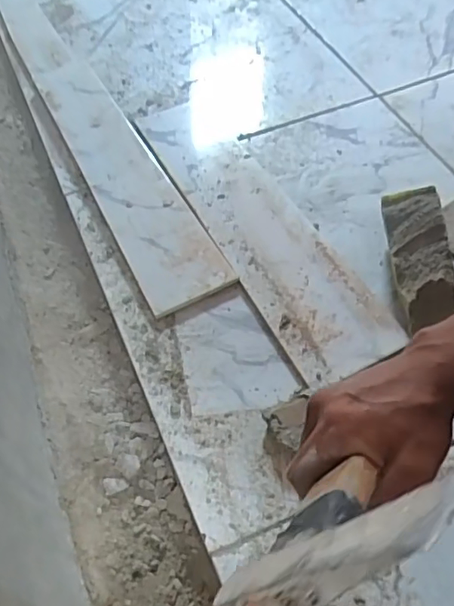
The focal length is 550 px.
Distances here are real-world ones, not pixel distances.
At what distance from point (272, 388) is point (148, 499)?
0.17 meters

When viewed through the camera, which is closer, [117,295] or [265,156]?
[117,295]

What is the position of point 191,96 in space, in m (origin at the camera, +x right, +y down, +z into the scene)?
(-0.055, -0.321, 0.856)

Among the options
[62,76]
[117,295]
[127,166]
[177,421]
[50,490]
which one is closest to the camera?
[50,490]

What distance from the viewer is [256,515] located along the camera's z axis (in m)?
0.51

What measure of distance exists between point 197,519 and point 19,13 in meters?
0.89

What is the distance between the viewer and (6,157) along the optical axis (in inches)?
32.10

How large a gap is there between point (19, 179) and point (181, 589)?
594mm

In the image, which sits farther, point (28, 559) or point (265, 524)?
point (265, 524)

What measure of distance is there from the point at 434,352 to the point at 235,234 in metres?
0.39

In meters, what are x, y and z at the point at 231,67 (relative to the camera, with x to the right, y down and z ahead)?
(0.007, -0.378, 0.891)

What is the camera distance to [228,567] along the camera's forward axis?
1.598 ft

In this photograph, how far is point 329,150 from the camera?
792 mm

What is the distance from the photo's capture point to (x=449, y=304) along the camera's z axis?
0.60 metres

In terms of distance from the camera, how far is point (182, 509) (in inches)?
21.43

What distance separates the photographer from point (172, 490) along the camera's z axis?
55.5cm

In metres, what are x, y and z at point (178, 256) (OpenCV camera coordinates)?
(-0.059, -0.056, 0.664)

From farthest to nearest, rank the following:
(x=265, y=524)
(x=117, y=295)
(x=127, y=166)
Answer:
(x=127, y=166) > (x=117, y=295) > (x=265, y=524)

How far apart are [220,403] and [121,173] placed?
35.0 cm

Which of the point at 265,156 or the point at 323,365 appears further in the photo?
the point at 265,156

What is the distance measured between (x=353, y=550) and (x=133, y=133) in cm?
69.7

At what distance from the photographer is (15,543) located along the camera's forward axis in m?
0.31

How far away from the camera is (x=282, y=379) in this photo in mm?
592
